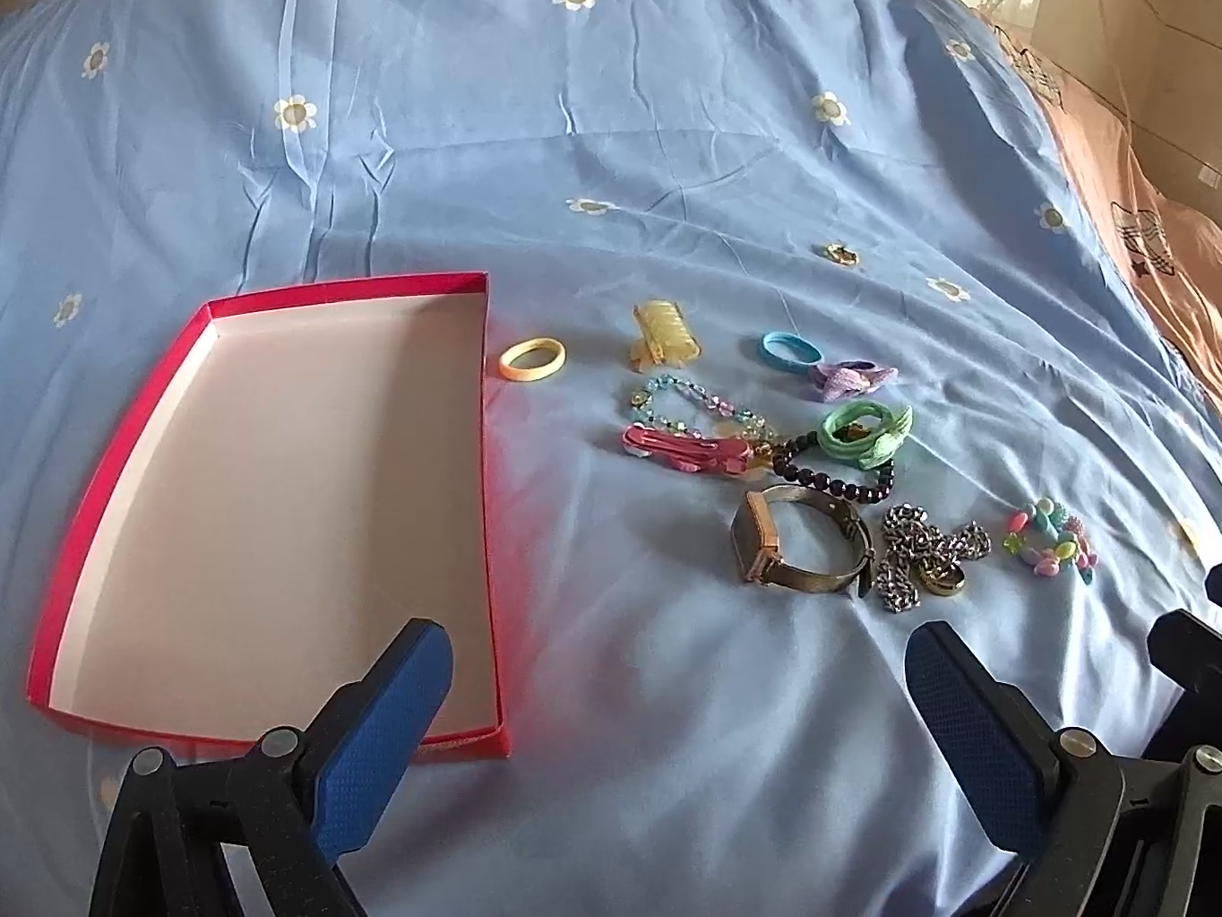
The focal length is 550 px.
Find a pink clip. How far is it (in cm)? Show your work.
Position in the image: (696, 455)
Edges: (623, 442), (749, 459)
Size in the image = √((749 - 623)² + (459 - 442)²) = 127 px
True size ≈ 5.9 cm
Depth = focal length × true size / size in the image = 550 × 5.9 / 127 = 25.6 cm
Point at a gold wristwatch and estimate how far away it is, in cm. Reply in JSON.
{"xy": [756, 536], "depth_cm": 20.6}
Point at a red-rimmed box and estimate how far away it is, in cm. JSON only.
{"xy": [283, 499], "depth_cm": 20.7}
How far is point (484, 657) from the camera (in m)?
0.177
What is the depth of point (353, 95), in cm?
38.3
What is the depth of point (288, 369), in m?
0.266
